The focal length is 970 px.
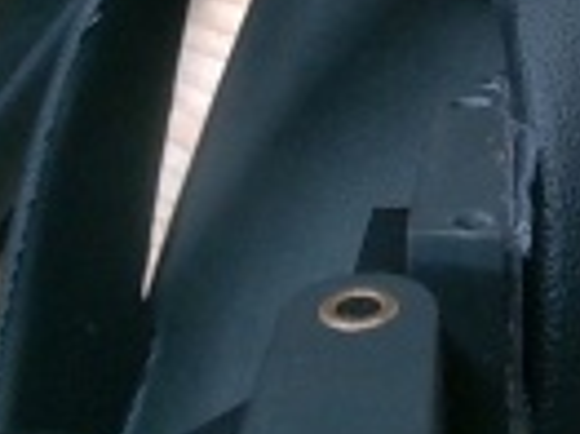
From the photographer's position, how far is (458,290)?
75 millimetres

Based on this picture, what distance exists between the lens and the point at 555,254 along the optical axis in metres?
0.085

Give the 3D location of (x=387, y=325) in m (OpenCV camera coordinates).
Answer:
(0.007, 0.008, 0.071)

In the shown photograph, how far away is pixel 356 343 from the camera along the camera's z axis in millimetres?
70

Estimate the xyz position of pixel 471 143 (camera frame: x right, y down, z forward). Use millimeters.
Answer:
(17, -7, 88)

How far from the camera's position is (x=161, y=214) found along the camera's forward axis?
22.7 centimetres

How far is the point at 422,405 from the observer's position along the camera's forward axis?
0.207 feet

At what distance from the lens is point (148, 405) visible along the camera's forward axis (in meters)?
0.204

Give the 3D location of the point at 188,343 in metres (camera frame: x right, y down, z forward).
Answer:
(-0.018, 0.024, 0.200)

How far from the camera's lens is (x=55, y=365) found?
199mm

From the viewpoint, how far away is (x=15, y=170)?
233 mm

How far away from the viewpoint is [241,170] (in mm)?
200
